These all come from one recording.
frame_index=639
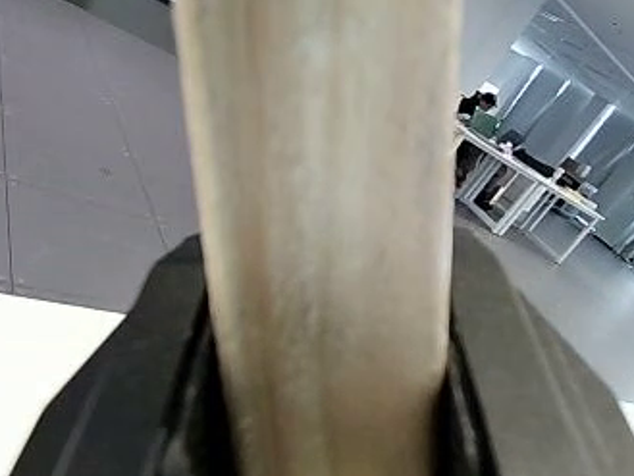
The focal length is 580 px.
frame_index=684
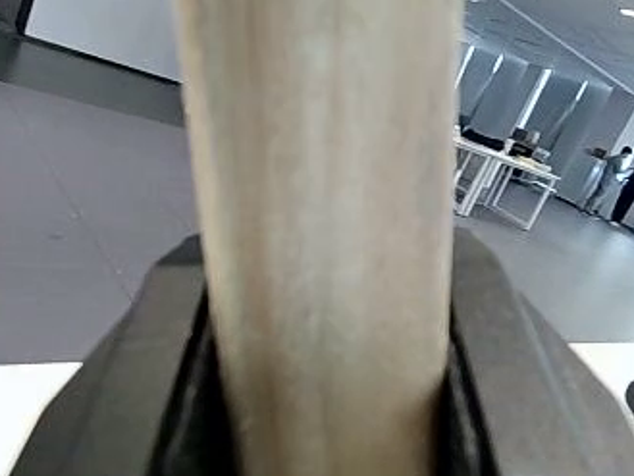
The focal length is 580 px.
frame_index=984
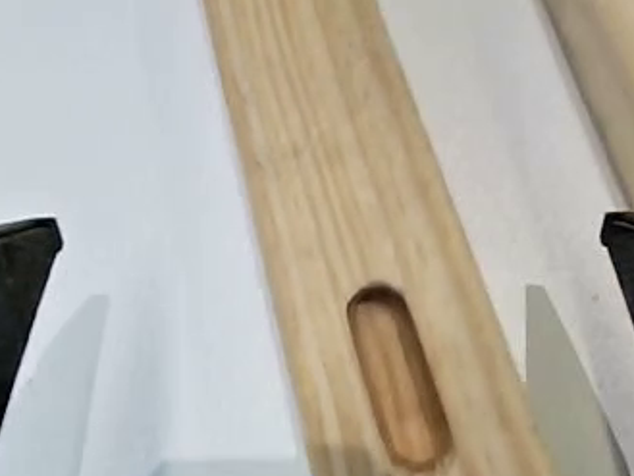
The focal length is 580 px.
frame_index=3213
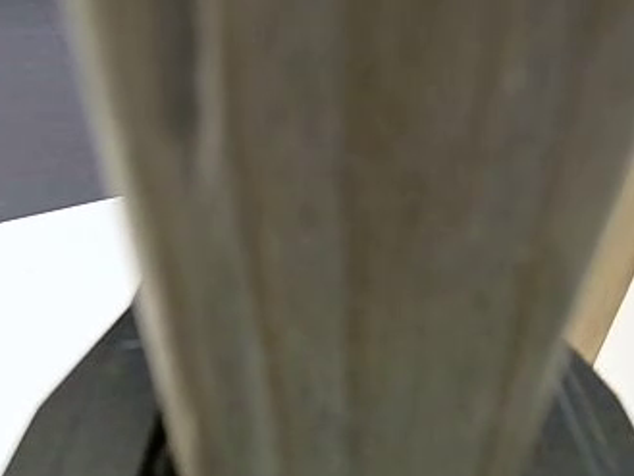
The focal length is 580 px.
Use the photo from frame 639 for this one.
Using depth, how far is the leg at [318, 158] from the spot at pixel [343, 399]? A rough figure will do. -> 1 inch
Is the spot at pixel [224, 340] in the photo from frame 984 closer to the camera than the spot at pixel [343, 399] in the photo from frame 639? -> No
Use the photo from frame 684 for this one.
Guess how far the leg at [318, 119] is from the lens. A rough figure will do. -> 2 inches
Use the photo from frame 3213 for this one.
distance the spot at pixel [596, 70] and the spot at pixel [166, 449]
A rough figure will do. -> 2 inches
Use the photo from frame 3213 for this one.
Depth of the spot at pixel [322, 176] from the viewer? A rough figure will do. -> 2 inches
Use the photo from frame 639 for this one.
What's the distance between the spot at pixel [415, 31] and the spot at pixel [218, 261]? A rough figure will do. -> 1 inch
